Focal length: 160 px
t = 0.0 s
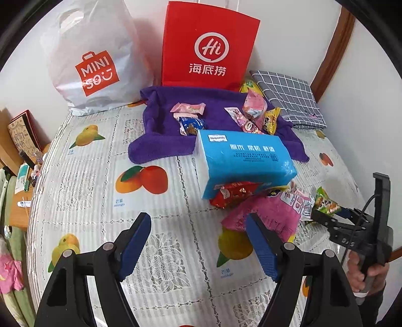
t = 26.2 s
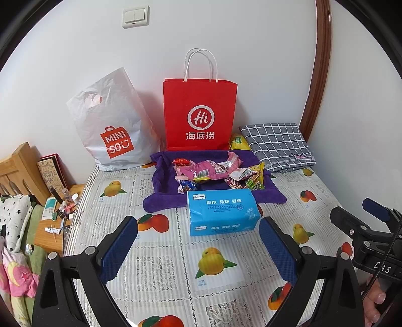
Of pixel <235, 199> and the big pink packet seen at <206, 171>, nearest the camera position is pixel <235, 199>.
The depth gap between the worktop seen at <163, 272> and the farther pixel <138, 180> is 0.20 m.
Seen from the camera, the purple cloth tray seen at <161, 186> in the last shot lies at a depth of 0.39 m.
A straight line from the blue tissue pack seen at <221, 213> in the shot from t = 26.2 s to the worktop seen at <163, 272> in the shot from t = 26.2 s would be 0.17 m long.
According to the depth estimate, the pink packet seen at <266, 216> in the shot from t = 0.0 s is 0.16 m from the camera.
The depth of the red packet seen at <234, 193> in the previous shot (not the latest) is 0.18 m.
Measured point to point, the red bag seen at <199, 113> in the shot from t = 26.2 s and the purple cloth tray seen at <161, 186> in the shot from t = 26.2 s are 0.25 m apart.
